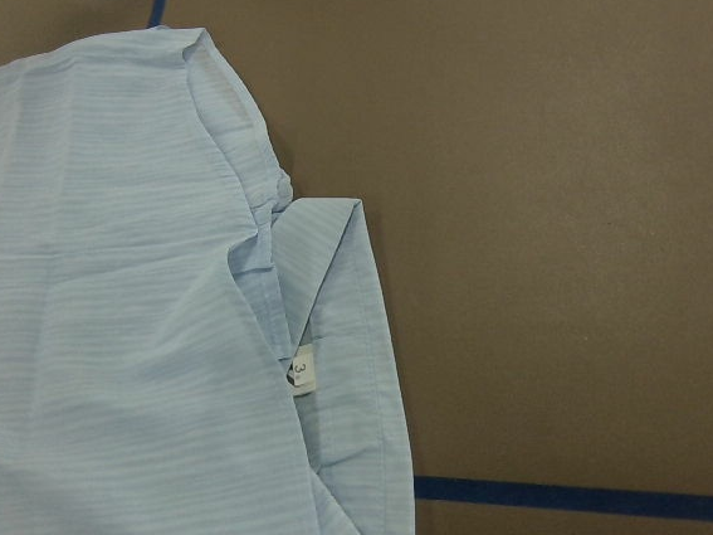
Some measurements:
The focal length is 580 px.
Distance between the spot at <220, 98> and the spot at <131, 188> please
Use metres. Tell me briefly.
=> The spot at <220, 98> and the spot at <131, 188> sit about 0.083 metres from each other.
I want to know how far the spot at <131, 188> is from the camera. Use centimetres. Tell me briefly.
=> From the lens, the spot at <131, 188> is about 37.5 centimetres away.
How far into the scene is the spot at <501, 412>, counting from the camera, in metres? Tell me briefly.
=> The estimated depth of the spot at <501, 412> from the camera is 0.271 metres.
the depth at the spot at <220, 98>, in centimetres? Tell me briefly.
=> From the lens, the spot at <220, 98> is about 38.8 centimetres away.
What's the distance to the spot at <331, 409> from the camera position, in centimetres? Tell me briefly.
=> The spot at <331, 409> has a depth from the camera of 28.3 centimetres.
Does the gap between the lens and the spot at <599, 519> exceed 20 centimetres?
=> Yes.
